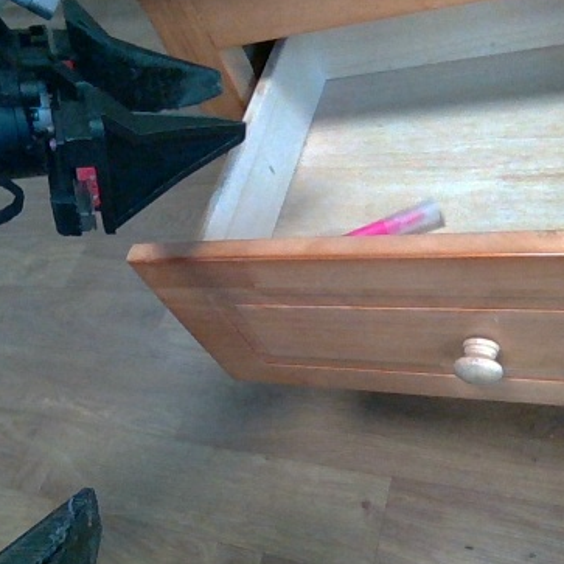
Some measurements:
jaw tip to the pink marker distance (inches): 13.7
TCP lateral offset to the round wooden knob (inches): 3.4 right
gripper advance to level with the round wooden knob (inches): 7.6
